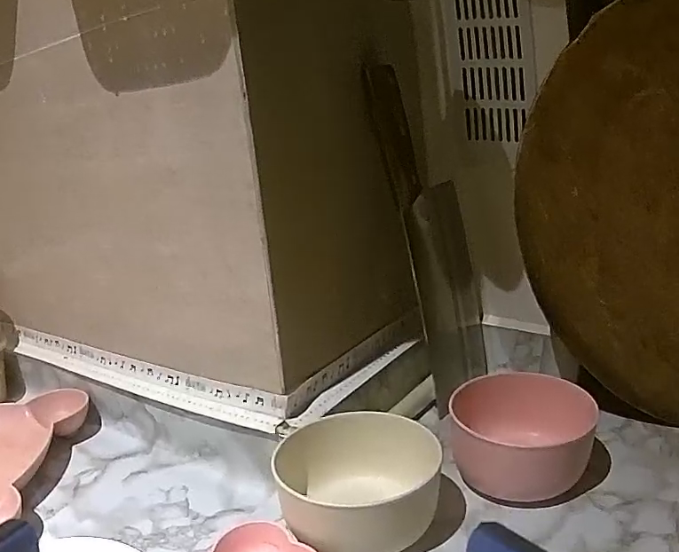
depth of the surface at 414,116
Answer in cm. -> It's about 59.4cm away.
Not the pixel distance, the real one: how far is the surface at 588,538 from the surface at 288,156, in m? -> Roughly 0.335m in a straight line.
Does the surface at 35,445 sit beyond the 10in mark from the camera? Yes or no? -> yes
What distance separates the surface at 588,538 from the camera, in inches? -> 16.1in from the camera.
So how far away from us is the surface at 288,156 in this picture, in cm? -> 45.7cm or so.
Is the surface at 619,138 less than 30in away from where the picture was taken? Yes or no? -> yes
